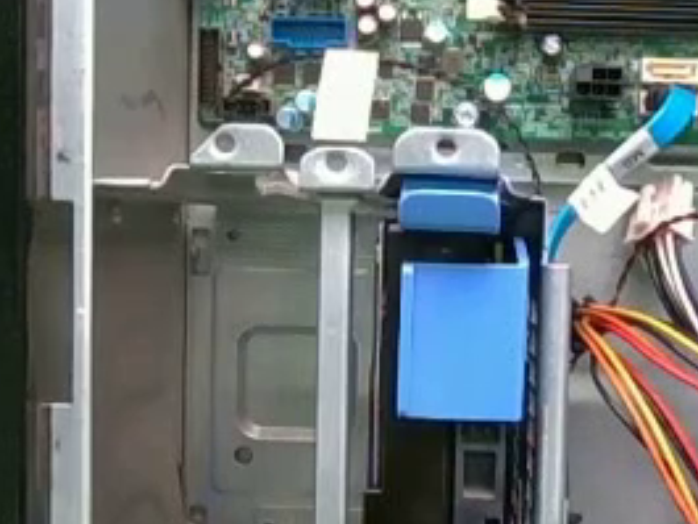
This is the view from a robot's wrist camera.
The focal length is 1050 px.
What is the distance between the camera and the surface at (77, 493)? Roughly 0.168 m.
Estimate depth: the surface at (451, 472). I'd estimate 0.175 m.
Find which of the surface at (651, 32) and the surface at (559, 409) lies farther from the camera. The surface at (651, 32), I'd say.
